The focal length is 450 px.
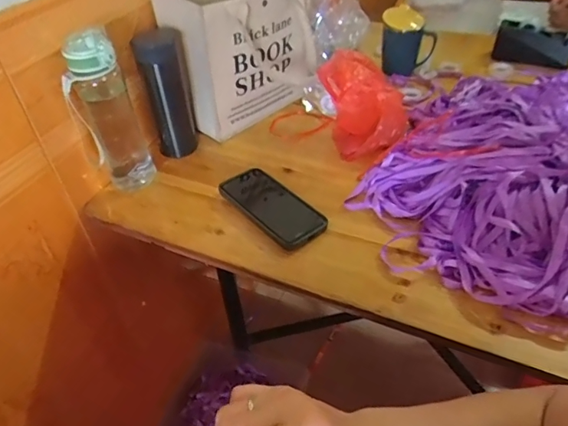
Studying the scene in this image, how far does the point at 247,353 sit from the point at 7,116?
84.7 centimetres

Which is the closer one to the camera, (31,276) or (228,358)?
(31,276)

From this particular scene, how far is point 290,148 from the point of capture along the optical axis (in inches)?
29.38

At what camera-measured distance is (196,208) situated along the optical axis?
656 mm

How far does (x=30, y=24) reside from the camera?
530 mm

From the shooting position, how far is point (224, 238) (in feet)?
1.99

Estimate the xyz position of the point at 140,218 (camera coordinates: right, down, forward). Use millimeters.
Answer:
(-208, 8, 652)

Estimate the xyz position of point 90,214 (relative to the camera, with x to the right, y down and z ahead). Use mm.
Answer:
(-283, 2, 658)

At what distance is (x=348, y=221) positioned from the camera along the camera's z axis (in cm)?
61.6

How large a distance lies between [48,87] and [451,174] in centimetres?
53.4

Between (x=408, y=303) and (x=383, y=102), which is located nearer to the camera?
(x=408, y=303)

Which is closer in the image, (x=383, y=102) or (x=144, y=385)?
(x=383, y=102)

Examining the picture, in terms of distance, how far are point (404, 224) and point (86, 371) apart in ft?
1.97

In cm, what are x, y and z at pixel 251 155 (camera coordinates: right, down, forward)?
(-5.3, -9.4, 73.9)

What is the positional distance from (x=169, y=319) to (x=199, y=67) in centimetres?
53.6

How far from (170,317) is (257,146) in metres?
0.45

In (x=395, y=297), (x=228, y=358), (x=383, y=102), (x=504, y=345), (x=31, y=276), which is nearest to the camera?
(x=504, y=345)

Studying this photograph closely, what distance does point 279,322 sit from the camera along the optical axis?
1370 mm

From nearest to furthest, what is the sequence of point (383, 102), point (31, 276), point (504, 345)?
point (504, 345) → point (31, 276) → point (383, 102)

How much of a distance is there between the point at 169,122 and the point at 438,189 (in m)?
0.42

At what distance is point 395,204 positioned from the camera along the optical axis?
0.63m

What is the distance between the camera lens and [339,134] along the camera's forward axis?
0.76 metres

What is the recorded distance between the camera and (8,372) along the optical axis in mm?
623
